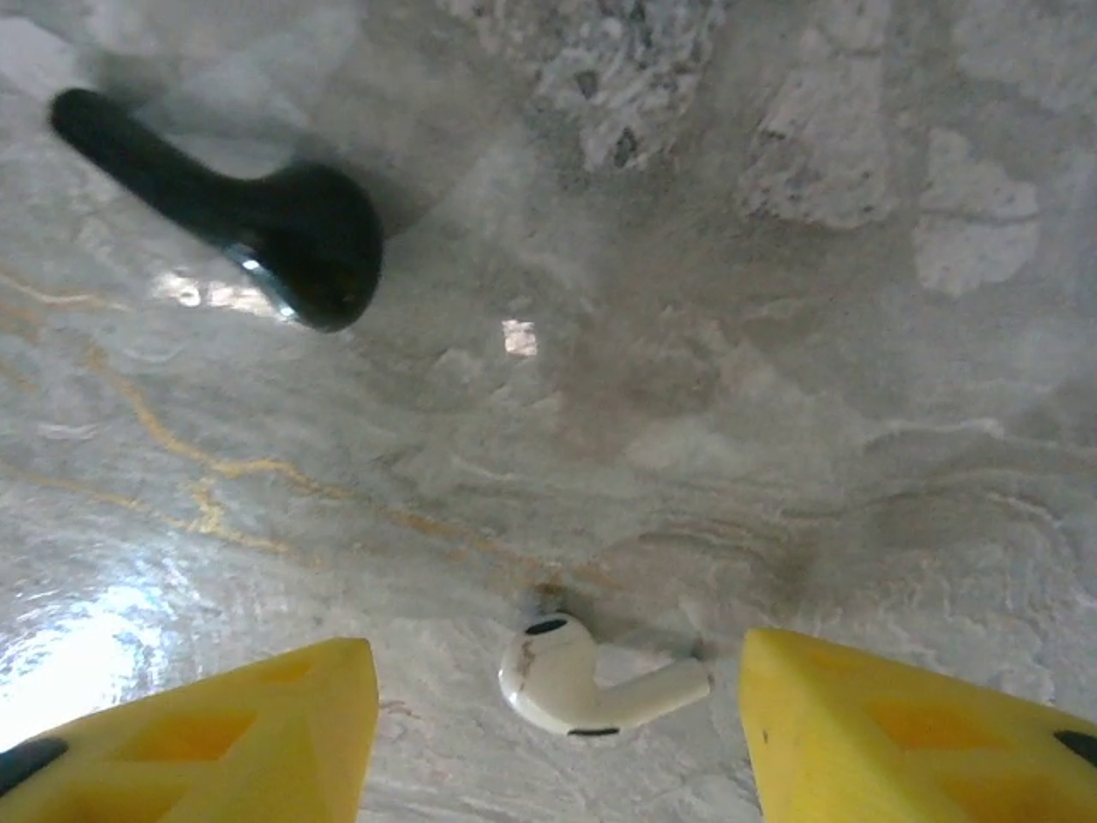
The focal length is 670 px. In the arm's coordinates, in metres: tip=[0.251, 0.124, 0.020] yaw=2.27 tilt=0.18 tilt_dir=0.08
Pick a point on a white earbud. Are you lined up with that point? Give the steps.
White earbud: pixel (545, 672)
Where the gripper would land: (561, 637)
Gap right in the image ≈ -0.002 m
Gap up in the image ≈ -0.005 m
Image right, in the arm's axes = (cos(yaw), sin(yaw)) = (cos(2.27), sin(2.27)) = (-0.644, 0.765)
Image up, in the arm's axes = (-sin(yaw), cos(yaw)) = (-0.765, -0.644)
Move = gap right · image right + gap up · image up = -0.002 · (-0.644, 0.765) + (-0.005) · (-0.765, -0.644) = (0.005, 0.002) m
Goal = tip + move = (0.251, 0.124) + (0.005, 0.002) = (0.256, 0.126) m
Length of the move = √(0.005² + 0.002²) = 0.005 m
Lined up (within 0.02 m)? 0.005 < 0.02, so yes
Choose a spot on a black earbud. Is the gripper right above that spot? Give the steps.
Black earbud: pixel (299, 227)
Where the gripper would land: (561, 637)
Gap right in the image ≈ -0.022 m
Gap up in the image ≈ 0.062 m
Image right, in the arm's axes = (cos(yaw), sin(yaw)) = (cos(2.27), sin(2.27)) = (-0.644, 0.765)
Image up, in the arm's axes = (-sin(yaw), cos(yaw)) = (-0.765, -0.644)
Move = gap right · image right + gap up · image up = -0.022 · (-0.644, 0.765) + 0.062 · (-0.765, -0.644) = (-0.033, -0.057) m
Goal = tip + move = (0.251, 0.124) + (-0.033, -0.057) = (0.218, 0.067) m
Length of the move = √((-0.033)² + (-0.057)²) = 0.066 m
Lined up (within 0.02 m)? 0.066 ≥ 0.02, so no
